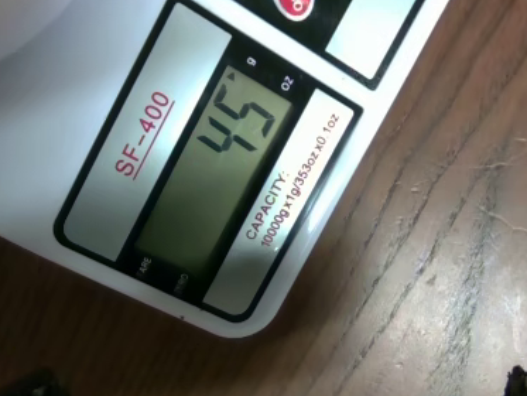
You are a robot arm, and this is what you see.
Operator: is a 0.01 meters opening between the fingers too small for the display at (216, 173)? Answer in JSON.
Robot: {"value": true}
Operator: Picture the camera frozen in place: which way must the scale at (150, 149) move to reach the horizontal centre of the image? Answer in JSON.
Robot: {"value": "right"}
